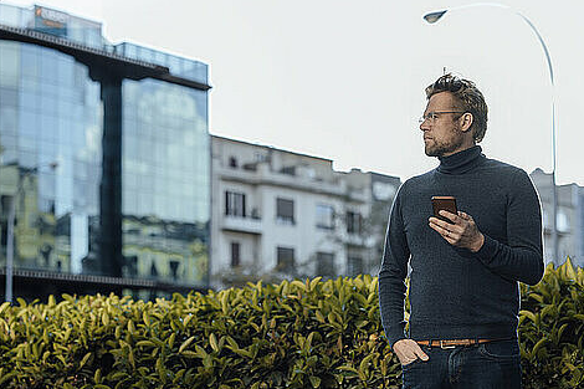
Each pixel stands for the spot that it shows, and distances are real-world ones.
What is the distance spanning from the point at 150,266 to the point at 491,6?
3586cm

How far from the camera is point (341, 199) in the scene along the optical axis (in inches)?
2769

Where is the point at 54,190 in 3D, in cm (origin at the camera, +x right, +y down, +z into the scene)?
(-1194, -19, 4894)

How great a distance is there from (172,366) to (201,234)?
4955 cm

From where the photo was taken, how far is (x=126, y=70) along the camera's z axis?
54.2 meters

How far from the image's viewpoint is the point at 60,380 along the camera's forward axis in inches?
259

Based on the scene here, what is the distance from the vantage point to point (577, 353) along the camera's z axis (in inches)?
206

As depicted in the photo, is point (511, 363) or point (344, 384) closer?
point (511, 363)

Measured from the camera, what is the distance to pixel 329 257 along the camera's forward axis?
226 feet

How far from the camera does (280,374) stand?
5.87m

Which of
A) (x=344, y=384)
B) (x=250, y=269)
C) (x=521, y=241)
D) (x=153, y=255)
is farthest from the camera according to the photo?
(x=250, y=269)

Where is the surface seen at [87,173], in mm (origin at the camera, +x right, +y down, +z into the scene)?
(-10761, -1112, 51344)

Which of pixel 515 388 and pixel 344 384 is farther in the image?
pixel 344 384

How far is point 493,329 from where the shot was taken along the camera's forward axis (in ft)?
12.0

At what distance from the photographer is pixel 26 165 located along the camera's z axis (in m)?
48.4

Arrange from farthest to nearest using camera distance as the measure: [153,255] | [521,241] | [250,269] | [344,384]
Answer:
1. [250,269]
2. [153,255]
3. [344,384]
4. [521,241]

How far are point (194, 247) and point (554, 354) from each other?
1987 inches

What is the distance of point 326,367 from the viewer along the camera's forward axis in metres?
5.75

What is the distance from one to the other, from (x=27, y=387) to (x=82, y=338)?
23.0 inches

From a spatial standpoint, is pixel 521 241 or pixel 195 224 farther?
pixel 195 224

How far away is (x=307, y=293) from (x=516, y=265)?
8.65 ft

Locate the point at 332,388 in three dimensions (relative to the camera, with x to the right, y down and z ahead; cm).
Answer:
(24, 114, 578)

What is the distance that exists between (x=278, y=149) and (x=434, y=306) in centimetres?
6527
